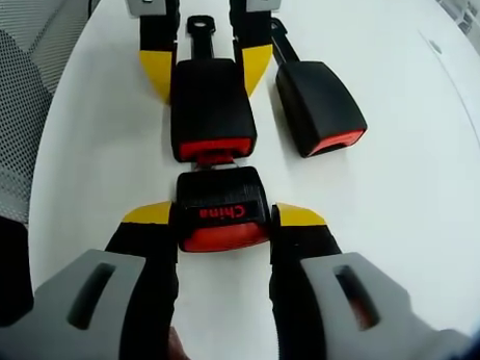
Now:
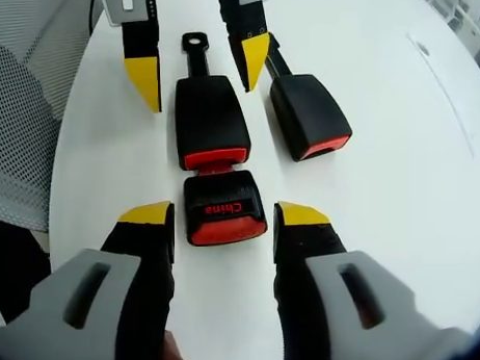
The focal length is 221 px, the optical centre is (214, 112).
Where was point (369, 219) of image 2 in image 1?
[379, 223]
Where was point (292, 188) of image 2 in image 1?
[297, 186]
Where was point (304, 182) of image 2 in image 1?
[312, 180]
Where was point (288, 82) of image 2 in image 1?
[296, 69]
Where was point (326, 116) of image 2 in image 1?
[339, 107]
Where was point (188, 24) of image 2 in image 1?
[192, 9]
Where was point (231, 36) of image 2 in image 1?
moved
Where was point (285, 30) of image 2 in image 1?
[295, 17]
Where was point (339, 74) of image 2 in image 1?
[350, 67]
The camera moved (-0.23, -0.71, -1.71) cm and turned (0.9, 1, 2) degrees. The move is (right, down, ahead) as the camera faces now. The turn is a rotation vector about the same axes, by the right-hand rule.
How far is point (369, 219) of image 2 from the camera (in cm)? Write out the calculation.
In image 1: (379, 223)
Lens distortion: too large to triangulate
Depth by eye ≈ 14.5 cm
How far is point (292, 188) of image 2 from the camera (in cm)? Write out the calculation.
In image 1: (297, 186)
Lens distortion: too large to triangulate
Depth by eye ≈ 16.1 cm
